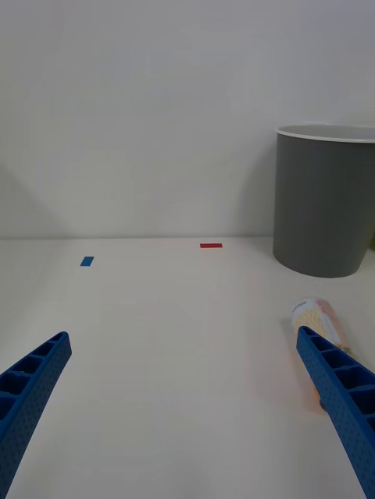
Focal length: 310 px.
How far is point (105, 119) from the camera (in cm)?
55.9
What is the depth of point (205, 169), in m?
0.609
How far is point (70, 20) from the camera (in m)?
0.484
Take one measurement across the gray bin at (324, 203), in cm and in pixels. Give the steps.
True span ≈ 28.3 cm
Opposite edges: (322, 277), (328, 126)
Span in the image = √((328 − 322)² + (277 − 126)²) = 151 px
